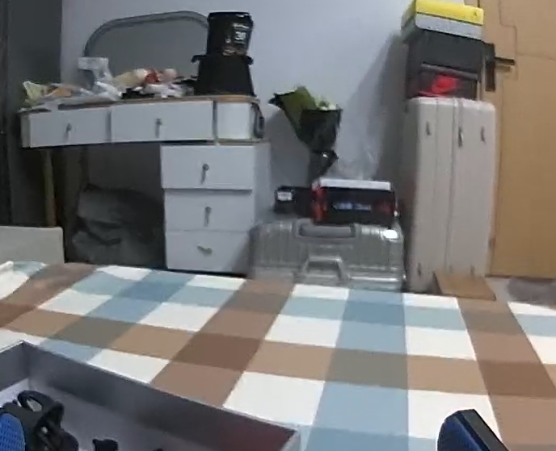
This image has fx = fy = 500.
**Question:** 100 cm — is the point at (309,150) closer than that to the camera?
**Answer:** No.

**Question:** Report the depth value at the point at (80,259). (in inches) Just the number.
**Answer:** 76.3

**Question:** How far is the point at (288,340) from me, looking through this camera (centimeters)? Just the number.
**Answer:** 44.3

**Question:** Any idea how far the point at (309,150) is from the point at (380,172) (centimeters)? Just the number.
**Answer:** 35.4

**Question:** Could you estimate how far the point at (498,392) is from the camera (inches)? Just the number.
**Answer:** 13.6

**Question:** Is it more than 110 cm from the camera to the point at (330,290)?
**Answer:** No.

